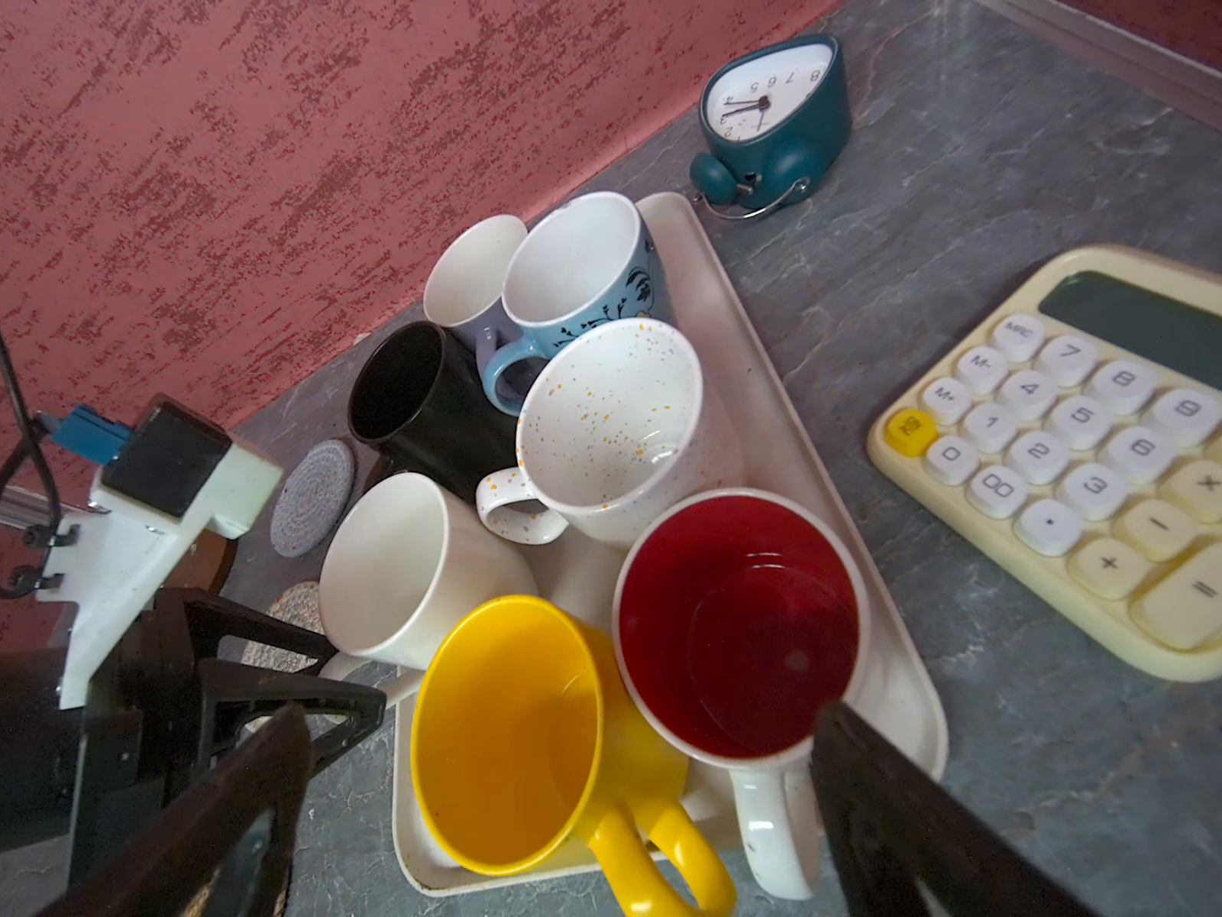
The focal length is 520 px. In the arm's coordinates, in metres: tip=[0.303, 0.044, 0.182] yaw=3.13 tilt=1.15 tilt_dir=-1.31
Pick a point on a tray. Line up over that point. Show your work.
Tray: pixel (781, 429)
Going straight down, the gripper lands at: (701, 771)
Gap right in the image ≈ 0.046 m
Gap up in the image ≈ 0.150 m
Image right, in the arm's axes = (cos(yaw), sin(yaw)) = (cos(3.13), sin(3.13)) = (-1.000, 0.012)
Image up, in the arm's axes = (-sin(yaw), cos(yaw)) = (-0.012, -1.000)
Move = gap right · image right + gap up · image up = 0.046 · (-1.000, 0.012) + 0.150 · (-0.012, -1.000) = (-0.048, -0.149) m
New position = tip + move = (0.303, 0.044) + (-0.048, -0.149) = (0.255, -0.105) m
Length of the move = √((-0.048)² + (-0.149)²) = 0.157 m
Lined up before moving (within 0.02 m)? 0.157 ≥ 0.02, so no
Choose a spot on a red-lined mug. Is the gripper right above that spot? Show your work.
Red-lined mug: pixel (743, 627)
Going straight down, the gripper lands at: (701, 771)
Gap right in the image ≈ 0.006 m
Gap up in the image ≈ 0.057 m
Image right, in the arm's axes = (cos(yaw), sin(yaw)) = (cos(3.13), sin(3.13)) = (-1.000, 0.012)
Image up, in the arm's axes = (-sin(yaw), cos(yaw)) = (-0.012, -1.000)
Move = gap right · image right + gap up · image up = 0.006 · (-1.000, 0.012) + 0.057 · (-0.012, -1.000) = (-0.007, -0.057) m
New position = tip + move = (0.303, 0.044) + (-0.007, -0.057) = (0.296, -0.013) m
Length of the move = √((-0.007)² + (-0.057)²) = 0.057 m
Lined up (within 0.02 m)? 0.057 ≥ 0.02, so no
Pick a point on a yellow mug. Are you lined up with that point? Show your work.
Yellow mug: pixel (512, 730)
Going straight down, the gripper lands at: (701, 771)
Gap right in the image ≈ -0.098 m
Gap up in the image ≈ 0.023 m
Image right, in the arm's axes = (cos(yaw), sin(yaw)) = (cos(3.13), sin(3.13)) = (-1.000, 0.012)
Image up, in the arm's axes = (-sin(yaw), cos(yaw)) = (-0.012, -1.000)
Move = gap right · image right + gap up · image up = -0.098 · (-1.000, 0.012) + 0.023 · (-0.012, -1.000) = (0.098, -0.024) m
New position = tip + move = (0.303, 0.044) + (0.098, -0.024) = (0.401, 0.020) m
Length of the move = √(0.098² + (-0.024)²) = 0.101 m
Lined up (within 0.02 m)? 0.101 ≥ 0.02, so no
